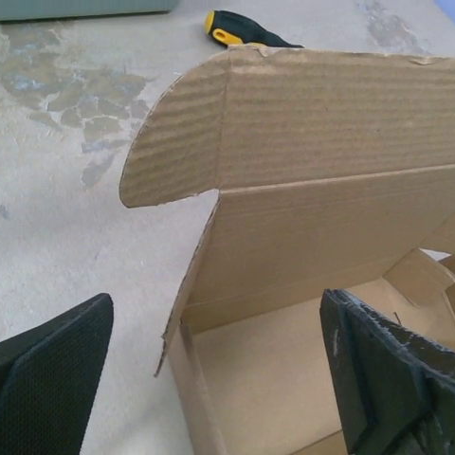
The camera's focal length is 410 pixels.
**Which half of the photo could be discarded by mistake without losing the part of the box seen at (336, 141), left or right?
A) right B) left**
B

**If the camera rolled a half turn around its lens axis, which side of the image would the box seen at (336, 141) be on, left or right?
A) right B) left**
B

